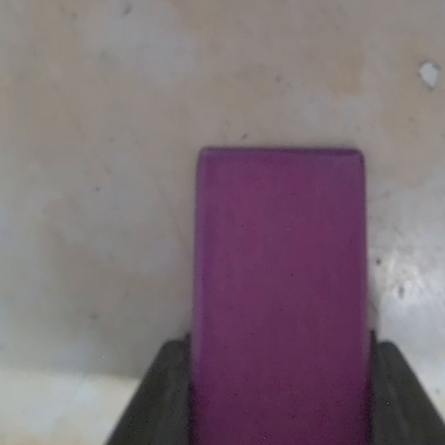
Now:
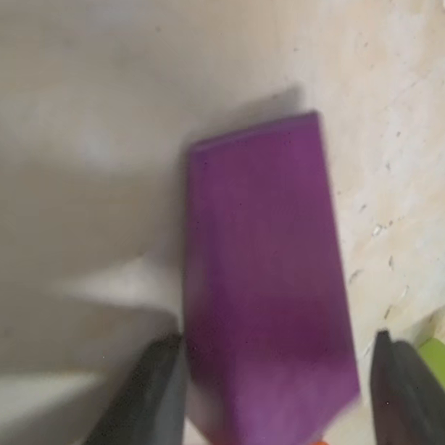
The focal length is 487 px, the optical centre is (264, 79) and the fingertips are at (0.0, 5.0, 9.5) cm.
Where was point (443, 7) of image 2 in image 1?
[427, 82]
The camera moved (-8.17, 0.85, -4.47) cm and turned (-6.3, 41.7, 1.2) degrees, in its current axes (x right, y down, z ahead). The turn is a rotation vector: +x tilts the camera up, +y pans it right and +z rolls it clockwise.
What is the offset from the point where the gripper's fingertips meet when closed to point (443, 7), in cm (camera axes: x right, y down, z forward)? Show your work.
In image 1: (427, 82)
Lens distortion: small
Without the rotation = (427, 82) rotated by (6.3, -41.7, -1.2) degrees = (54, 25)
Disparity in x = 54 − 443 = -389 px
Pixels from centre = 54 − 264 = -210 px
Depth = (focal length × move right − pixels from centre × move ahead) / disparity = (487 × (-8.17) − (-210) × (-4.47)) / (-389) = (-3978.79 − 938.7) / (-389) = -4917.49 / (-389) = 12.6 cm
Right of the camera ≈ 4.6 cm
Down from the camera ≈ -1.7 cm
Offset = (right, down, depth) − fingertips = (4.6, -1.7, 12.6) − (0.0, 5.0, 9.5) = (4.6, -6.7, 3.1) cm
If I closed now, would that point be between the fingertips? no
